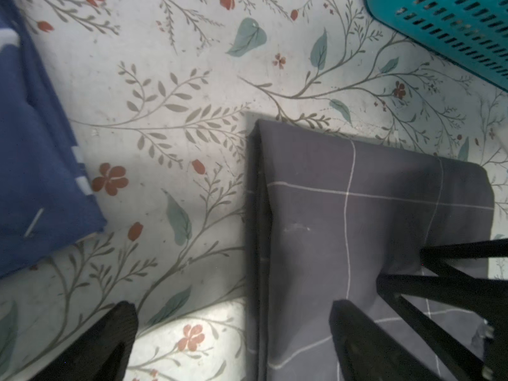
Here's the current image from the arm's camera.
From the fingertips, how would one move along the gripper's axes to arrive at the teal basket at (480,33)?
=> 20.5 cm to the right, 11.6 cm up, 14.7 cm forward.
